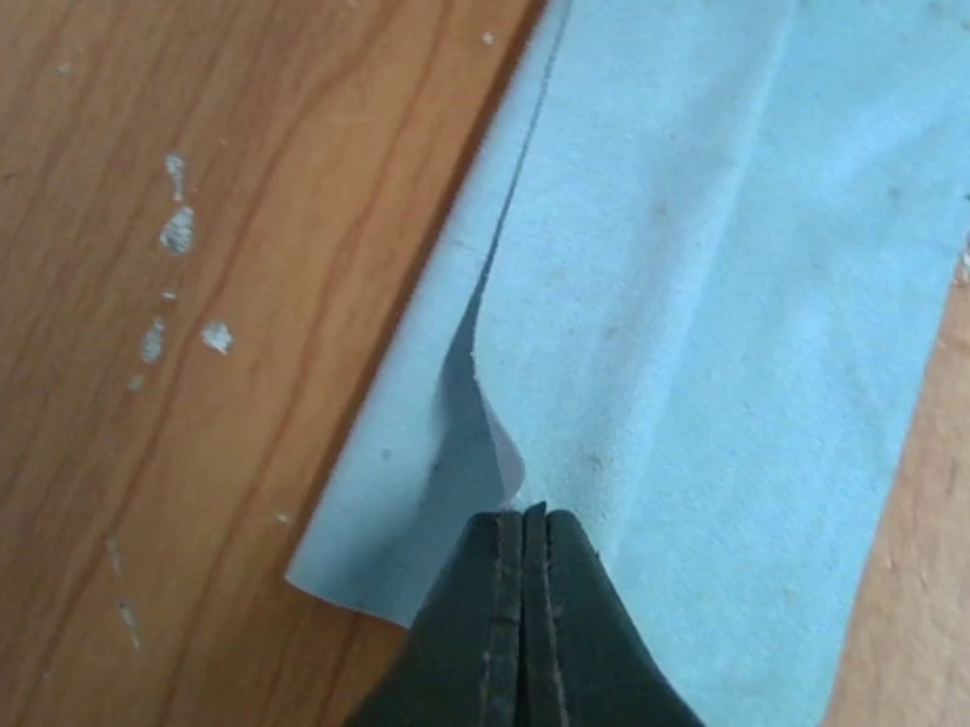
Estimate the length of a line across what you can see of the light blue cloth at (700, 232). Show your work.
Physical size: about 6.8 cm
Opposite edges: (484, 147), (935, 325)
Apparent size = sqrt((935 - 484)^2 + (325 - 147)^2) = 485 px
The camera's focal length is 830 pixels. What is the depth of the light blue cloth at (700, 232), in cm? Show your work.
Distance from the camera = focal length * physical size / apparent size = 830 * 6.8 / 485 = 11.6 cm
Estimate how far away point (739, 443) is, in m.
0.11
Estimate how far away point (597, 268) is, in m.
0.11
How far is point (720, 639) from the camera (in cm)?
10.4
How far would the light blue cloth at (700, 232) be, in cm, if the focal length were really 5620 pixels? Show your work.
Distance from the camera = focal length * physical size / apparent size = 5620 * 6.8 / 485 = 78.8 cm
